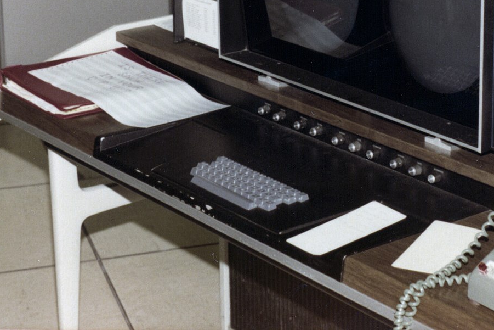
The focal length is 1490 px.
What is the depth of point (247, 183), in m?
2.938
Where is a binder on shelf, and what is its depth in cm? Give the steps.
Location: (52, 94)
Edges: (1, 88), (168, 74)
Size in the image = √((168 - 1)² + (88 - 74)²) = 168 px
Physical size ≈ 38.0 cm
Distance from the camera = focal length · physical size / size in the image = 1490 · 38.0 / 168 = 337.0 cm
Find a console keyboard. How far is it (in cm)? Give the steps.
Location: (244, 185)
Edges: (191, 170), (305, 201)
Size in the image = √((305 - 191)² + (201 - 170)²) = 118 px
Physical size ≈ 23.2 cm
Distance from the camera = focal length · physical size / size in the image = 1490 · 23.2 / 118 = 292.9 cm
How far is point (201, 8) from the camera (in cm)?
343.6
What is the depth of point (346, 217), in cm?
279.9
